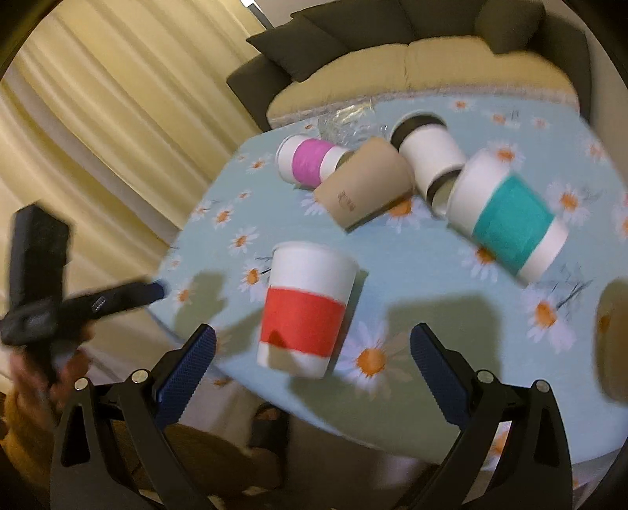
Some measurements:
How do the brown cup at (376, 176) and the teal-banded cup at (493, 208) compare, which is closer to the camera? The teal-banded cup.
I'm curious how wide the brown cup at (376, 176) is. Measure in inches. About 2.2 in.
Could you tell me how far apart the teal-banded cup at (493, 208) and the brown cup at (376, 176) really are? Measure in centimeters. About 11.0 cm.
